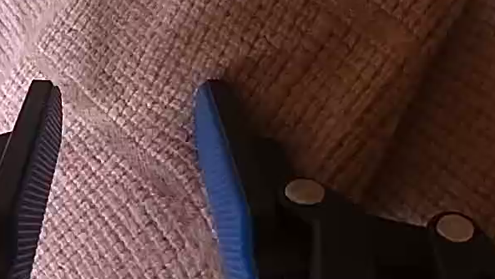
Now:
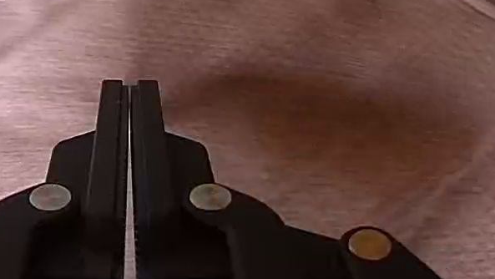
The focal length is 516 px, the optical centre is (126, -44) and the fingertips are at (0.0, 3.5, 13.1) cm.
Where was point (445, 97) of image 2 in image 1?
out of view
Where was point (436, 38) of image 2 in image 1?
out of view
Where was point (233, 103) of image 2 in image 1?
[192, 50]
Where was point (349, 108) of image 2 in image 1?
[293, 8]
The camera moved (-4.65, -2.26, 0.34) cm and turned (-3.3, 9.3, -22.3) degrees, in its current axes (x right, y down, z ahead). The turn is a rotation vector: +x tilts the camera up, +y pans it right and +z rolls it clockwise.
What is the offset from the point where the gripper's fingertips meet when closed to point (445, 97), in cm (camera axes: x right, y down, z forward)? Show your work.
Same point in image 1: out of view, so can't triangulate
Depth by eye ≈ 12.1 cm
Right of the camera ≈ 9.0 cm
Down from the camera ≈ 3.9 cm
Offset = (right, down, depth) - fingertips = (9.0, 3.9, 12.1) - (0.0, 3.5, 13.1) = (9.0, 0.4, -1.0) cm
Between the fingers? no
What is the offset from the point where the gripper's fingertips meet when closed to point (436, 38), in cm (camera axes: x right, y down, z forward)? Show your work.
Same point in image 1: out of view, so can't triangulate
Depth by eye ≈ 13.3 cm
Right of the camera ≈ 9.3 cm
Down from the camera ≈ 2.4 cm
Offset = (right, down, depth) - fingertips = (9.3, 2.4, 13.3) - (0.0, 3.5, 13.1) = (9.3, -1.1, 0.2) cm
Between the fingers? no
